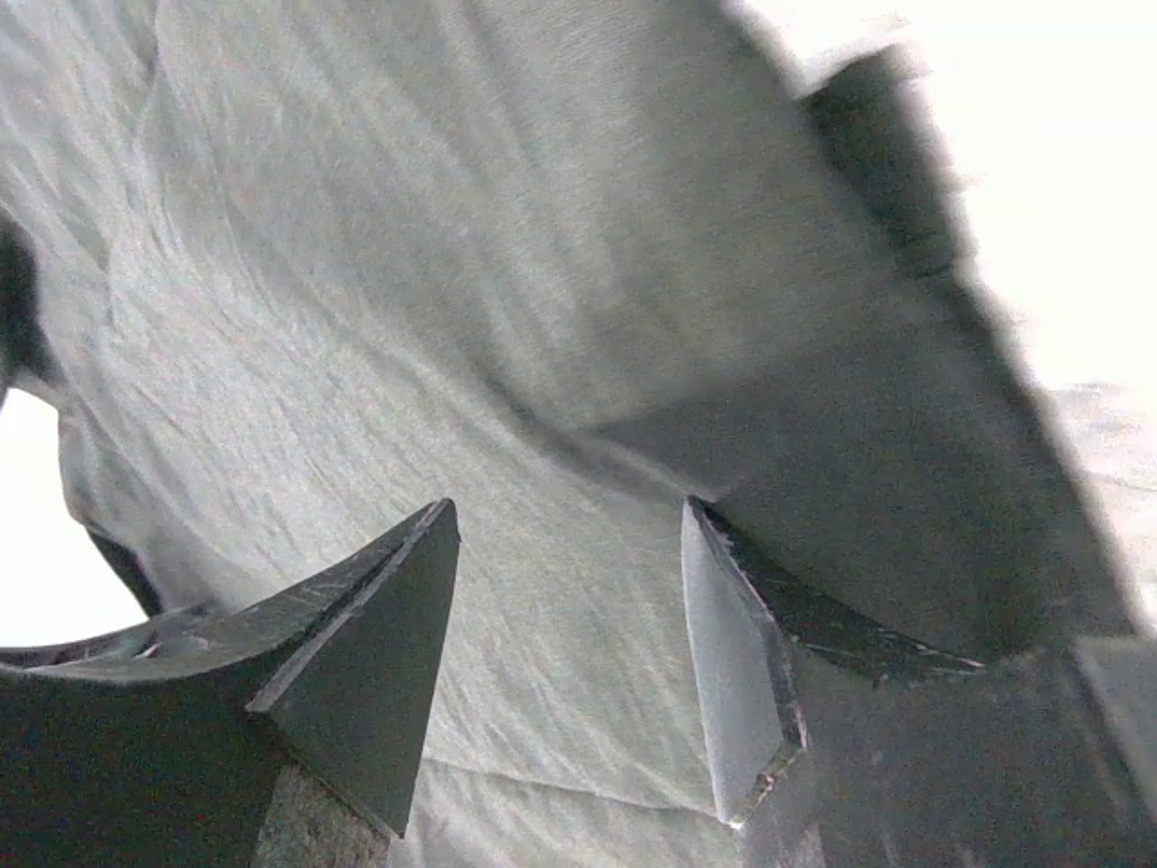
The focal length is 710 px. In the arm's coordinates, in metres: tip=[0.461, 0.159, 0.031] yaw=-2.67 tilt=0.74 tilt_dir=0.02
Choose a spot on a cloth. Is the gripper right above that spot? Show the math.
Cloth: at (536, 263)
Where the gripper would land: (613, 484)
Gap right in the image ≈ -0.020 m
Gap up in the image ≈ 0.046 m
Image right, in the arm's axes = (cos(yaw), sin(yaw)) = (cos(-2.67), sin(-2.67)) = (-0.891, -0.454)
Image up, in the arm's axes = (-sin(yaw), cos(yaw)) = (0.454, -0.891)
Move = gap right × image right + gap up × image up = -0.020 × (-0.891, -0.454) + 0.046 × (0.454, -0.891) = (0.039, -0.032) m
Target = tip + move = (0.461, 0.159) + (0.039, -0.032) = (0.500, 0.127) m
Length of the move = √(0.039² + (-0.032)²) = 0.050 m
Lined up (within 0.02 m)? 0.050 ≥ 0.02, so no
